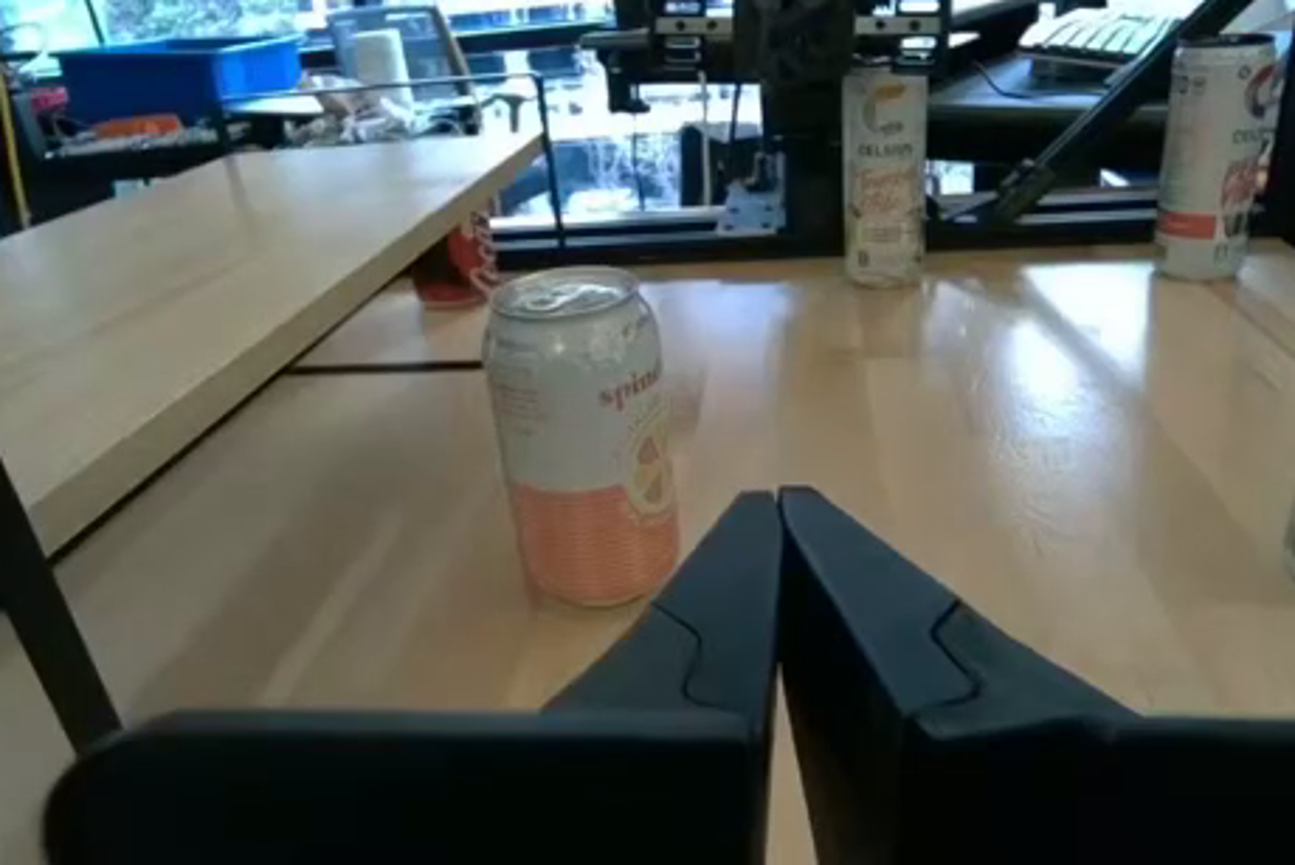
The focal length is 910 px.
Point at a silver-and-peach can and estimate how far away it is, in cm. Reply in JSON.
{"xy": [584, 471], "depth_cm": 31.7}
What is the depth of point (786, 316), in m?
0.624
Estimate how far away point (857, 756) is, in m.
0.069
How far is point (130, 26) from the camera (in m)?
3.287
